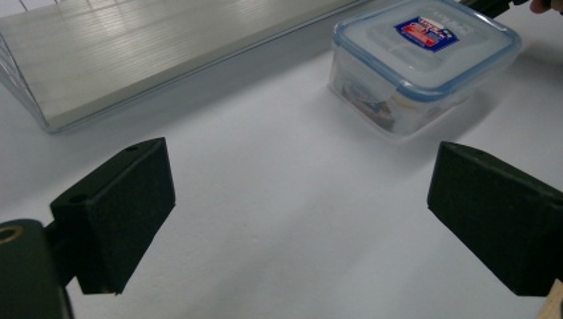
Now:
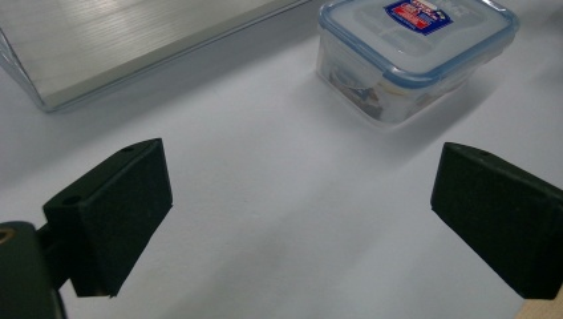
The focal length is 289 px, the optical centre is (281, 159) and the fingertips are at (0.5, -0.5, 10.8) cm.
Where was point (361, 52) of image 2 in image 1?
[375, 67]
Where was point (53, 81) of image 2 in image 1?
[58, 103]
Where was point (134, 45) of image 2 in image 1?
[138, 68]
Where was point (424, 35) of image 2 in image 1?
[433, 52]
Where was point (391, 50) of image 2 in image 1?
[403, 66]
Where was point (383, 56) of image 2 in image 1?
[395, 71]
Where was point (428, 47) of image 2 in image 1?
[437, 63]
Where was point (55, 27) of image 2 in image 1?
[62, 49]
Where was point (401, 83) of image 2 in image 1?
[413, 96]
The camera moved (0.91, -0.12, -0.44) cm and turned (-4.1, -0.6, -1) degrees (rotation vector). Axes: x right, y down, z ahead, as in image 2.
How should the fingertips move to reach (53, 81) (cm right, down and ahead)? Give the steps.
In image 1: (58, 103)
Lens distortion: small
Without the rotation = (58, 103) rotated by (4.1, 0.6, 1) degrees = (60, 78)
Shift in x = 60 - 53 = 7 px, too small to triangulate
Depth by eye ≈ 19.3 cm
Right of the camera ≈ -15.4 cm
Down from the camera ≈ -5.3 cm
From the fingertips = (right, down, depth) - fingertips = (-15.4, -5.3, 19.3) - (0.5, -0.5, 10.8) = (-15.9, -4.8, 8.5) cm
Would the fingertips close on that exact spot? no
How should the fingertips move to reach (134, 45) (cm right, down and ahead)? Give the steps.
In image 1: (138, 68)
Lens distortion: small
Without the rotation = (138, 68) rotated by (4.1, 0.6, 1) degrees = (140, 43)
Shift in x = 140 - 134 = 6 px, too small to triangulate
Depth by eye ≈ 21.7 cm
Right of the camera = (x - centre x) · depth / focal length = (134 - 281) · 21.7 / 289 = -11.0 cm
Down from the camera = (y - centre y) · depth / focal length = (45 - 159) · 21.7 / 289 = -8.6 cm
From the fingertips = (right, down, depth) - fingertips = (-11.0, -8.6, 21.7) - (0.5, -0.5, 10.8) = (-11.5, -8.1, 10.9) cm
Would the fingertips close on that exact spot? no
